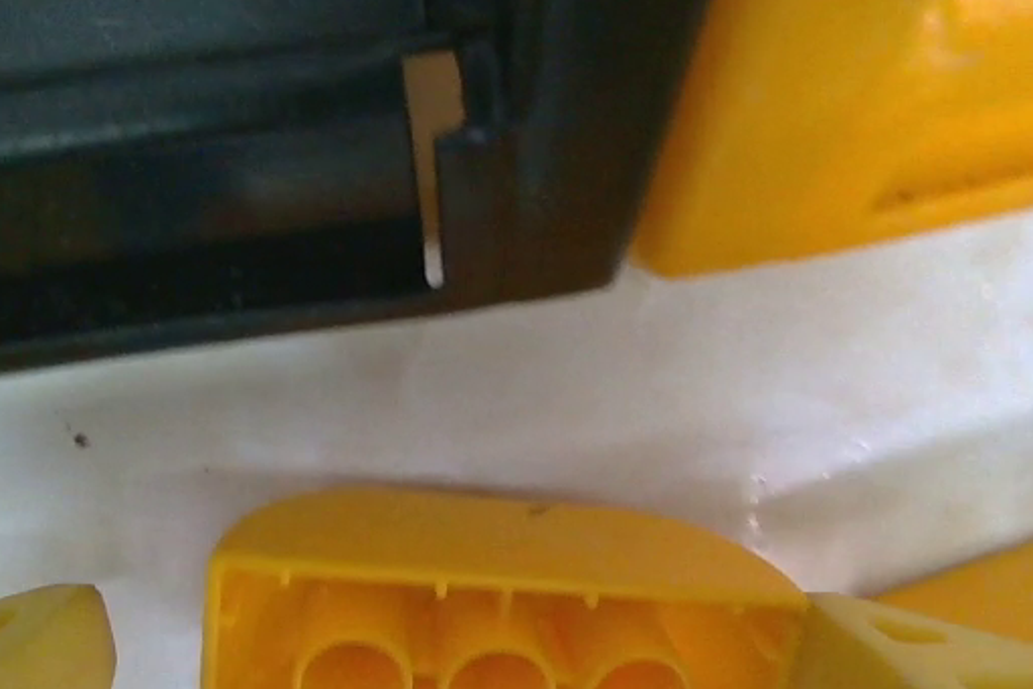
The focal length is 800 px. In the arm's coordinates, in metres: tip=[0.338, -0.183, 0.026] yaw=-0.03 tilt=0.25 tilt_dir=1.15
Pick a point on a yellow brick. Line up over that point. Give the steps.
Yellow brick: at (492, 675)
Where the gripper would land: (444, 630)
Gap right in the image ≈ 0.005 m
Gap up in the image ≈ -0.003 m
Image right, in the arm's axes = (cos(yaw), sin(yaw)) = (cos(-0.03), sin(-0.03)) = (1.000, -0.030)
Image up, in the arm's axes = (-sin(yaw), cos(yaw)) = (0.030, 1.000)
Move = gap right × image right + gap up × image up = 0.005 × (1.000, -0.030) + (-0.003) × (0.030, 1.000) = (0.005, -0.003) m
Goal = tip + move = (0.338, -0.183) + (0.005, -0.003) = (0.343, -0.186) m
Distance to move = √(0.005² + (-0.003)²) = 0.006 m
Lined up before the move (within 0.02 m)? 0.006 < 0.02, so yes
